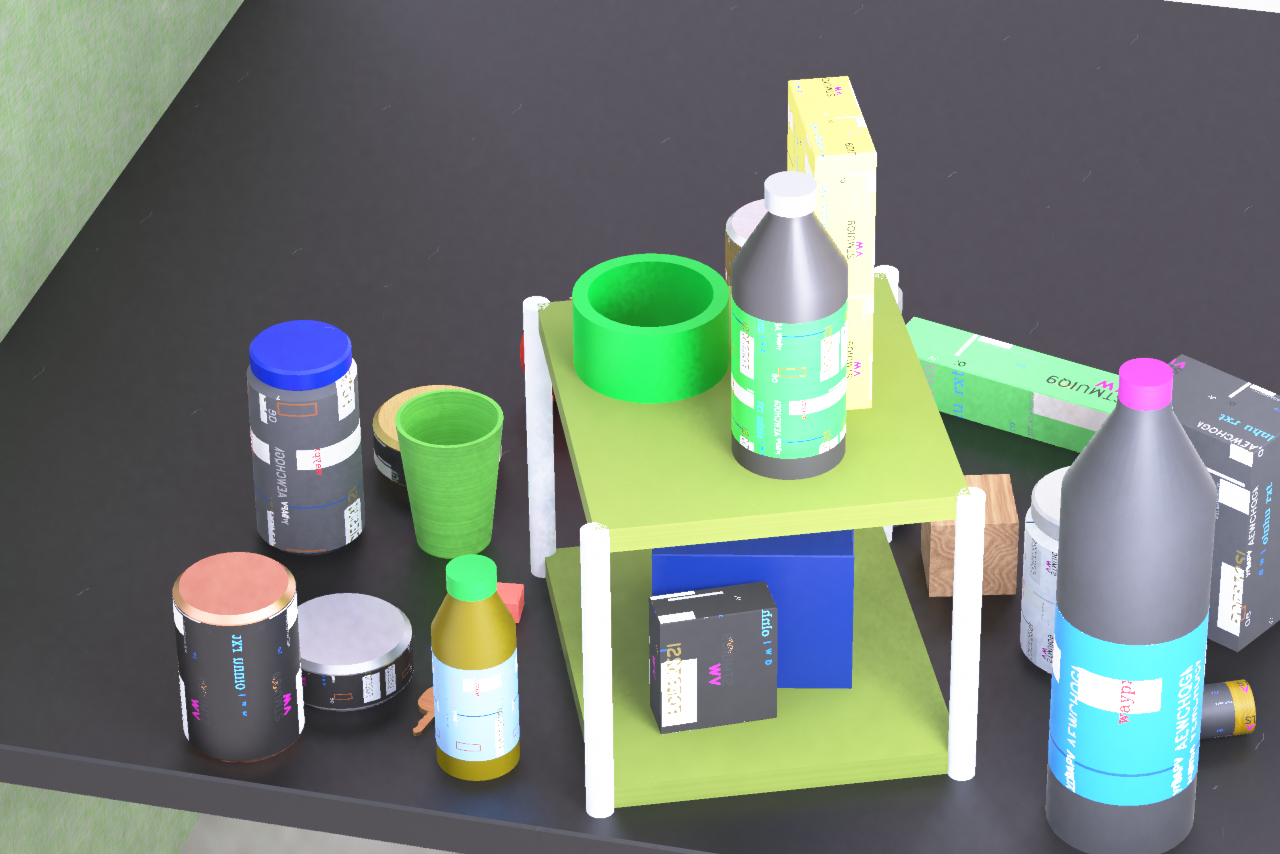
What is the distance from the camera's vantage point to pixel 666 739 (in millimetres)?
2693

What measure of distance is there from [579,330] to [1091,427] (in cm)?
45.1

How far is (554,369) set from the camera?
269.8 centimetres

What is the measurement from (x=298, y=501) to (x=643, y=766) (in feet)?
1.080

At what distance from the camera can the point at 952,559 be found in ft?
9.275

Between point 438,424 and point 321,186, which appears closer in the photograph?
point 438,424

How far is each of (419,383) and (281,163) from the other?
0.328m

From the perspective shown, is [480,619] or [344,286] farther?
[344,286]

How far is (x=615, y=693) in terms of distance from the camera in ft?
8.966

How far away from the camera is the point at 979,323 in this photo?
311.9 centimetres

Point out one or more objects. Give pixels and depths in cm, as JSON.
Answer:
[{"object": "box", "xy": [713, 657], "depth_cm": 267.4}, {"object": "jar", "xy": [305, 437], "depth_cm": 283.2}]

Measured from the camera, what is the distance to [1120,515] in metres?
2.492

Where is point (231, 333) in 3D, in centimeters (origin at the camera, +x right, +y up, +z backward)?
(-28.6, 6.5, -311.9)

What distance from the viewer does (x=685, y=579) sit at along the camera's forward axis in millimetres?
2692

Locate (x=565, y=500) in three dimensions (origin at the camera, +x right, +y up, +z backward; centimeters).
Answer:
(-4.9, -4.8, -294.0)

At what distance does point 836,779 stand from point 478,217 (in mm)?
718

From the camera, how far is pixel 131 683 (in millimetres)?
2774
